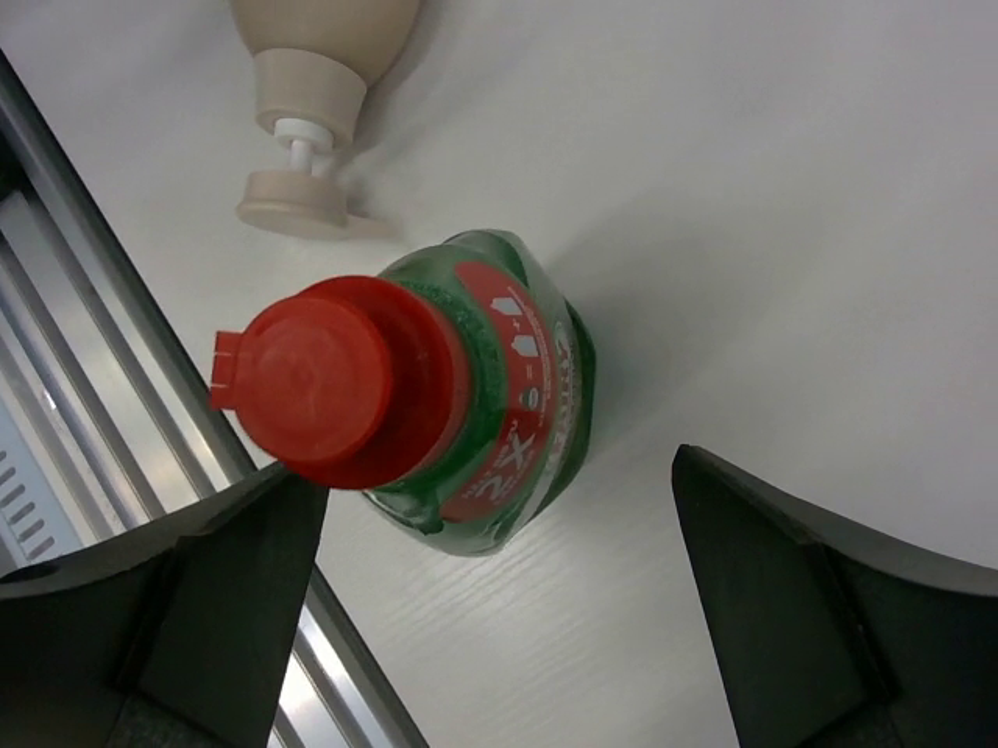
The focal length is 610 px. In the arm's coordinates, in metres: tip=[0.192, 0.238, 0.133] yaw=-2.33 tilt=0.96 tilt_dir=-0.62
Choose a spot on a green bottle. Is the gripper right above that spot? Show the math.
Green bottle: at (468, 421)
Spot straight below the gripper: (498, 460)
Error right in the picture ≈ 0.007 m (as if seen from straight overhead; perspective puts the point's pixel left of the landing spot)
Error up in the picture ≈ 0.008 m
Picture right, in the arm's axes = (cos(yaw), sin(yaw)) = (cos(-2.33), sin(-2.33)) = (-0.688, -0.725)
Picture up, in the arm's axes = (-sin(yaw), cos(yaw)) = (0.725, -0.688)
Move = error right × picture right + error up × picture up = 0.007 × (-0.688, -0.725) + 0.008 × (0.725, -0.688) = (0.001, -0.011) m
Target = tip + move = (0.192, 0.238) + (0.001, -0.011) = (0.193, 0.227) m
Distance to move = √(0.001² + (-0.011)²) = 0.011 m
Lined up (within 0.02 m)? 0.011 < 0.02, so yes
